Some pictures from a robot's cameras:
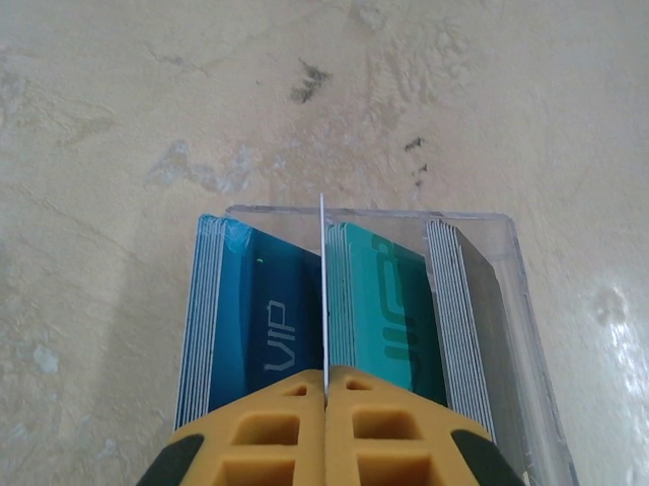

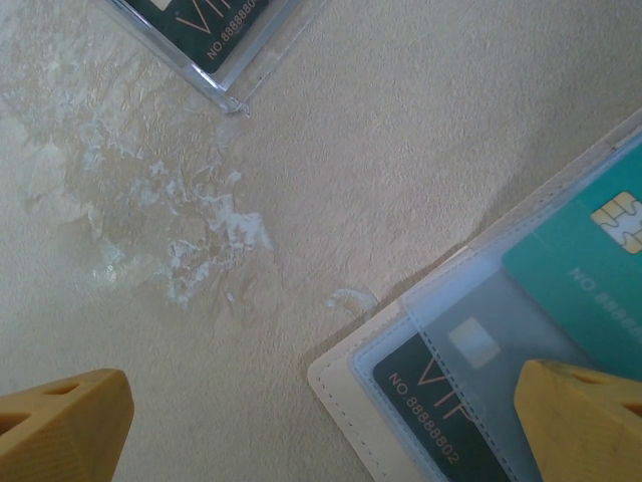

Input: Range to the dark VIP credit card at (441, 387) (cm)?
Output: 10 cm
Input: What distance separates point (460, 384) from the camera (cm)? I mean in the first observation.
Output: 11 cm
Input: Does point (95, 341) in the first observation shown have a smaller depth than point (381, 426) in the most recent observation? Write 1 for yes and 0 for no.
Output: 0
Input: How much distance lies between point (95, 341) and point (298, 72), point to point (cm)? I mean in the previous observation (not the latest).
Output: 18 cm
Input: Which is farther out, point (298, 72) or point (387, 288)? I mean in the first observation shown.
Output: point (298, 72)
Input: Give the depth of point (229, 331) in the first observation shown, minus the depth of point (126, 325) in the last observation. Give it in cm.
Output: -3 cm
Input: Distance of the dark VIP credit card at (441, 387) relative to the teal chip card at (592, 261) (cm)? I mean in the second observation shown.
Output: 5 cm
